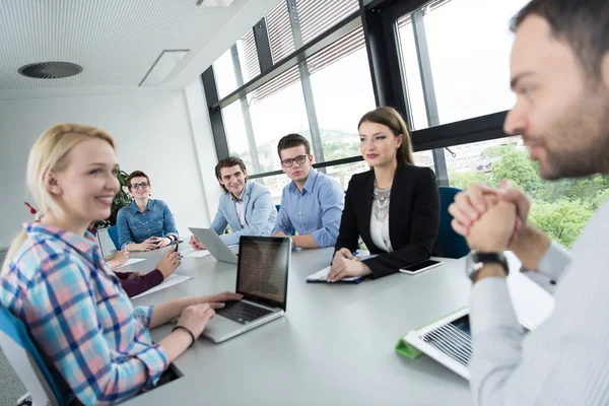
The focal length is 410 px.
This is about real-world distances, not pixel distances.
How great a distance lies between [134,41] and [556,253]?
412 cm

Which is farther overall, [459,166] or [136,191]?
[136,191]

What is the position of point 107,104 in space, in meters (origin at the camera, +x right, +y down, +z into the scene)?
(-2.87, -1.44, 5.98)

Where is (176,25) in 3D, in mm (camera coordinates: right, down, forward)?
(-1182, -1630, 3785)

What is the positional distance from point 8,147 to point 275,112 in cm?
358

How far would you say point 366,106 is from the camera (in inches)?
148

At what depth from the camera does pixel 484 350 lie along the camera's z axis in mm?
655

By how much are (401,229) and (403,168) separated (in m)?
0.32

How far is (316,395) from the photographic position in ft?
2.99

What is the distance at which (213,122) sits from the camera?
6.70 meters

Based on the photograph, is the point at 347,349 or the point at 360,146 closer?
the point at 347,349

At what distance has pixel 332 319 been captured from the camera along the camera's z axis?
4.33ft

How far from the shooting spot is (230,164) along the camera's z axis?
3465 mm

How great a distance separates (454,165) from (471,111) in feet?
1.43

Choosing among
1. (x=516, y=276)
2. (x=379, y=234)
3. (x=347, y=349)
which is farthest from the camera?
(x=379, y=234)

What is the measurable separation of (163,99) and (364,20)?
4.14 metres

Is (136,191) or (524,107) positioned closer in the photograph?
(524,107)

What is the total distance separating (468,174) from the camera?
2.98 metres

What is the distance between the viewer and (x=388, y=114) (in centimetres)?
228

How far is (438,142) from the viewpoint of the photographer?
3018mm

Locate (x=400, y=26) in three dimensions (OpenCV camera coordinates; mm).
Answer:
(748, -1374, 3209)

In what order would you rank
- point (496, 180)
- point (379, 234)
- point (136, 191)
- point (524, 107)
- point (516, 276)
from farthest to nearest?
1. point (136, 191)
2. point (496, 180)
3. point (379, 234)
4. point (516, 276)
5. point (524, 107)

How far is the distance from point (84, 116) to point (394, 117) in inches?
203
